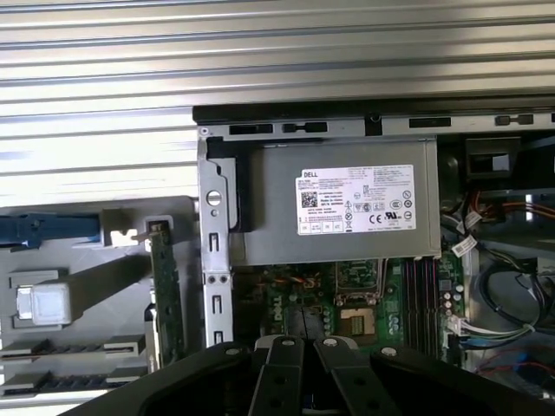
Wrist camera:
Can you see whether the point at column 28, row 131 or the point at column 41, row 290 is farther from the camera? -> The point at column 28, row 131.
Can you see whether the point at column 517, row 172 or the point at column 40, row 380 is farther from the camera? -> The point at column 40, row 380.
Can you see whether the point at column 258, row 23 or the point at column 233, row 332 is farther from the camera? -> The point at column 258, row 23.
Tell me how far into the scene the point at column 244, row 94 sits, measured from the camera. -> 37.5 cm.
Say how far the point at column 517, row 172 is from the point at column 40, row 380. -> 50.5 cm.
